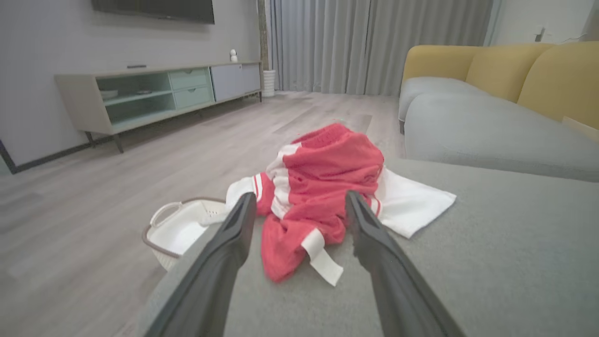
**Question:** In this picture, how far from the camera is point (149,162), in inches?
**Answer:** 56 in

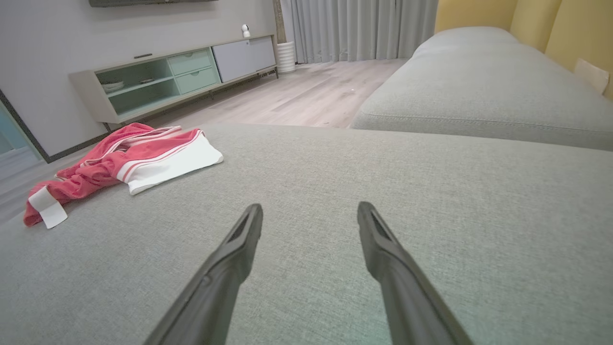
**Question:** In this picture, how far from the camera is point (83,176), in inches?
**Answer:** 13 in

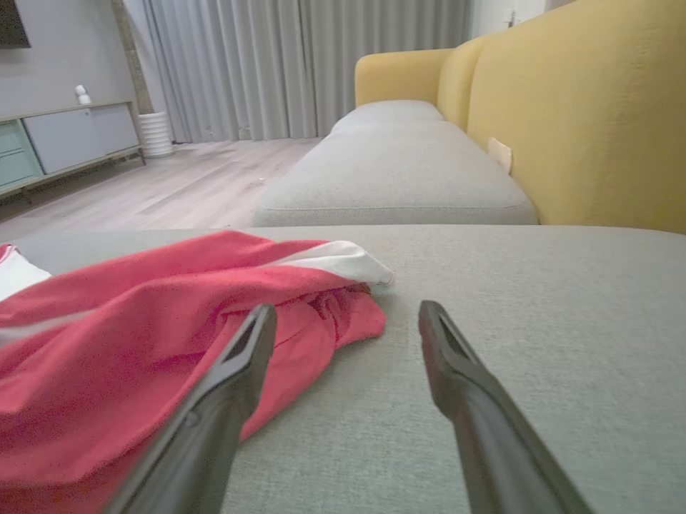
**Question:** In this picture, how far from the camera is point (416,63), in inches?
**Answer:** 103 in

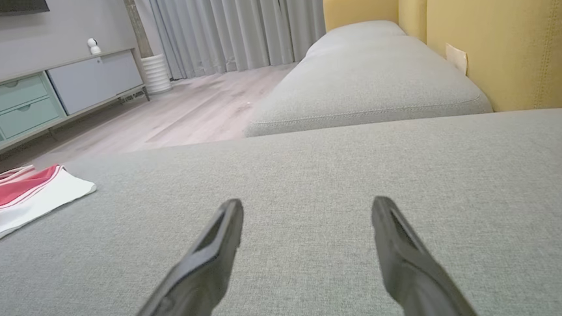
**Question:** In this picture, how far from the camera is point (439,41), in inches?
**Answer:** 48 in

